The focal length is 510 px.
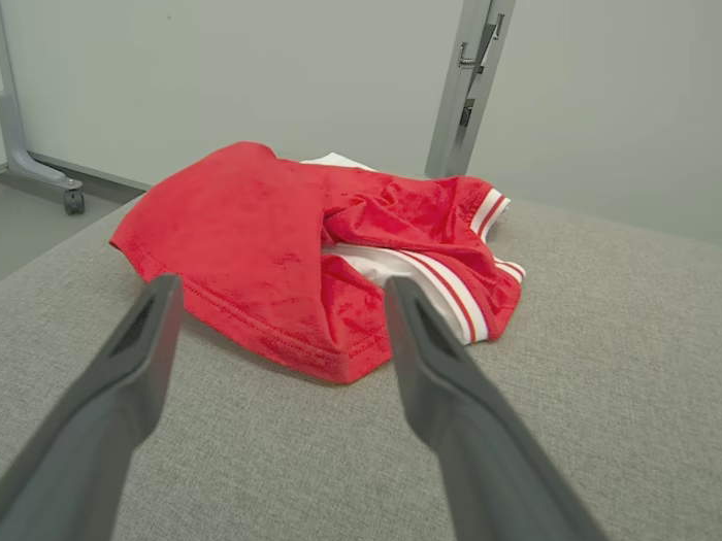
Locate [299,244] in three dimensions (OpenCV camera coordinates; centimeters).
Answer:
(-3.5, -1.5, 28.6)

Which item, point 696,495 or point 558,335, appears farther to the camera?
point 558,335

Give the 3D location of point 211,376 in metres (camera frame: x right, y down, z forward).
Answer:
(-0.079, 0.057, 0.262)

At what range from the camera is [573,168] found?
2.600 ft

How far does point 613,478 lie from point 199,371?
0.203 meters

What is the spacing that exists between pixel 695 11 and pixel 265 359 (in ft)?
2.297

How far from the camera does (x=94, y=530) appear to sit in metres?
0.060

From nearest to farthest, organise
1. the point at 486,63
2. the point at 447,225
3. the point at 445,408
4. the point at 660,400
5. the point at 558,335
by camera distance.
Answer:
the point at 445,408, the point at 660,400, the point at 558,335, the point at 447,225, the point at 486,63

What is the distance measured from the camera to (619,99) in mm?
735

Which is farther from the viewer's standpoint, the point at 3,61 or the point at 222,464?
the point at 3,61

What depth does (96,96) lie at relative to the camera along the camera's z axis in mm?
916

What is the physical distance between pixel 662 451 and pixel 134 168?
98.4 centimetres

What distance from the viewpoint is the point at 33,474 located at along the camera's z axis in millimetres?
56

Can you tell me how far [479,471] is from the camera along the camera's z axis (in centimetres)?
7.0

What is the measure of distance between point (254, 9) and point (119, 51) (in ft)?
0.944

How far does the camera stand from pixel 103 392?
0.069 meters

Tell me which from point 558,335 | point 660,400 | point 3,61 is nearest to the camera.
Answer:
point 660,400

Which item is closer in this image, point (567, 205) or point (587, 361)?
point (587, 361)

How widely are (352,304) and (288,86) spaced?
2.052ft

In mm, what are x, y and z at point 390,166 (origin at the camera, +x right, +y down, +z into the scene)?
(46, -171, 842)

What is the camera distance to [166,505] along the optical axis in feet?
0.702

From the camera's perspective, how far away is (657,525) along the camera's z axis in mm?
236

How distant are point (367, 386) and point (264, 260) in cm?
9.0
